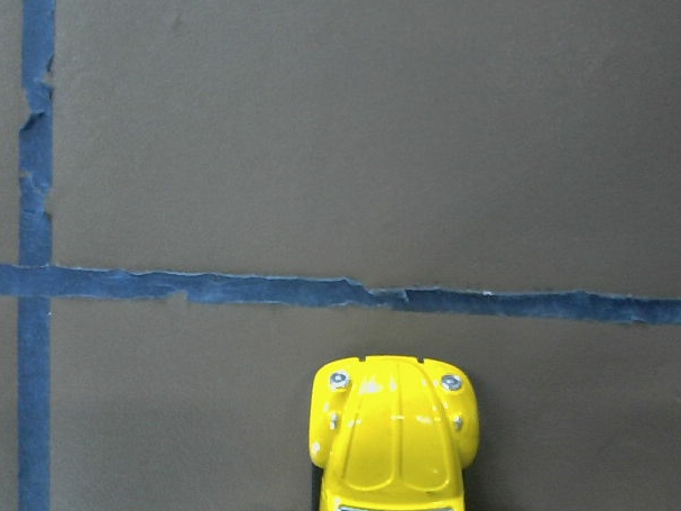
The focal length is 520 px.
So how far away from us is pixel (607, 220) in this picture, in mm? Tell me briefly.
From the lens, pixel (607, 220) is about 164mm away.
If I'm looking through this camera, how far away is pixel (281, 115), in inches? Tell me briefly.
Pixel (281, 115) appears at a camera distance of 6.4in.
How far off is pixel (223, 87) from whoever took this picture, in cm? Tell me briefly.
The range from the camera to pixel (223, 87) is 16.2cm.
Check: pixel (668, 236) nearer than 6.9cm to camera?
No
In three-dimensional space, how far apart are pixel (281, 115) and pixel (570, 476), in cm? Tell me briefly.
The vector from pixel (281, 115) to pixel (570, 476) has a length of 14.8cm.
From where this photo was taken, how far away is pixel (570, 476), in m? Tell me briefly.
The distance from the camera to pixel (570, 476) is 0.167m.
